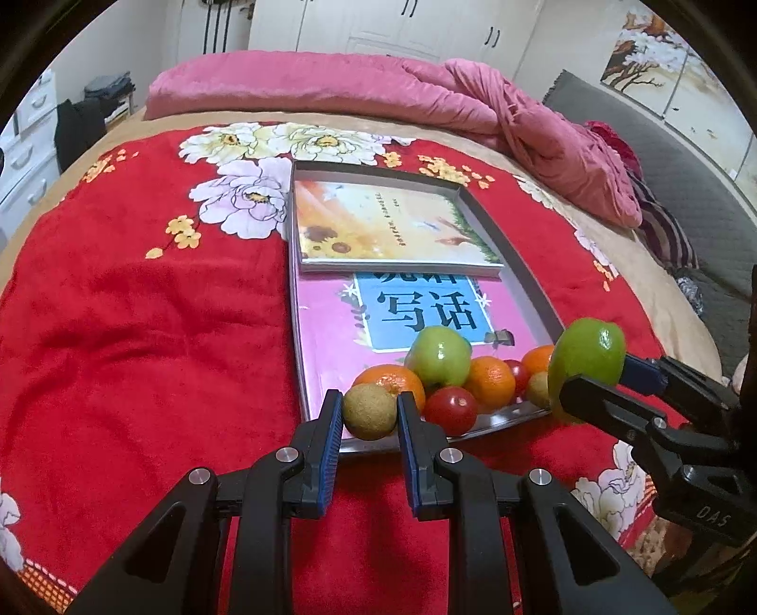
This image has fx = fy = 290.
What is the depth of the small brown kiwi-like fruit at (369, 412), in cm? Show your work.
Actual size ≈ 2.3 cm
Edge pixels: (369, 383), (369, 440)
Size in pixels = 440 - 383 = 57 px
Depth = focal length × actual size / size in pixels = 290 × 2.3 / 57 = 11.7 cm
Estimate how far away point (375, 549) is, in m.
0.125
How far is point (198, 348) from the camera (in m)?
0.173
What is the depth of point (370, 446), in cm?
13.4
